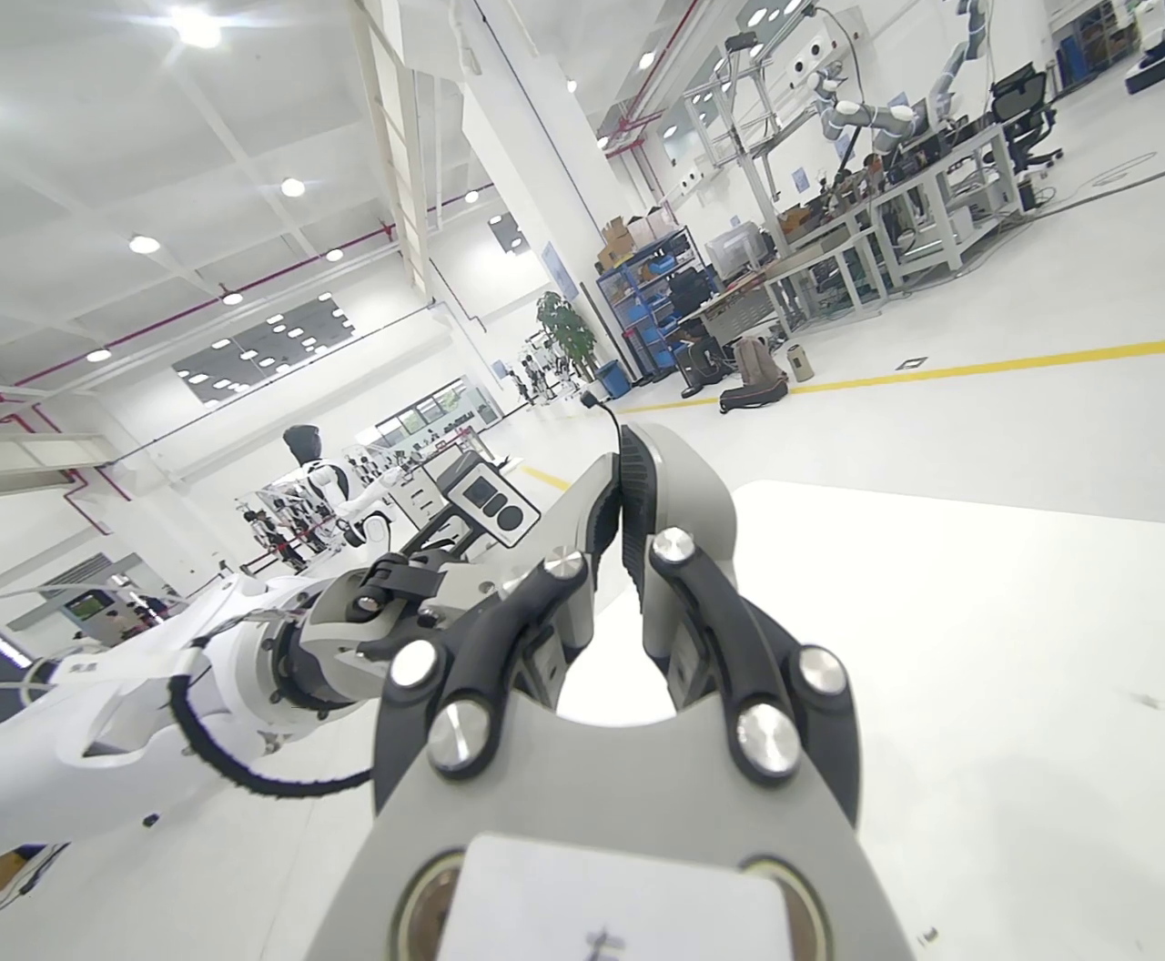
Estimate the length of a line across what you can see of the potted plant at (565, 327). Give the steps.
True size ≈ 125.9 cm
Opposite edges: (542, 296), (596, 367)
Apparent size = √((596 − 542)² + (367 − 296)²) = 89 px
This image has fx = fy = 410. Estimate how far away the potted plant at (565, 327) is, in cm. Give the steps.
Depth = focal length × true size / apparent size = 410 × 125.9 / 89 = 580.0 cm
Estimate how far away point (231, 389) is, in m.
6.23
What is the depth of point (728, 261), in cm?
436.0
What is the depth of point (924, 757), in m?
0.30
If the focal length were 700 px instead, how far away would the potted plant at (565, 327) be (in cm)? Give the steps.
Depth = focal length × true size / apparent size = 700 × 125.9 / 89 = 990.2 cm
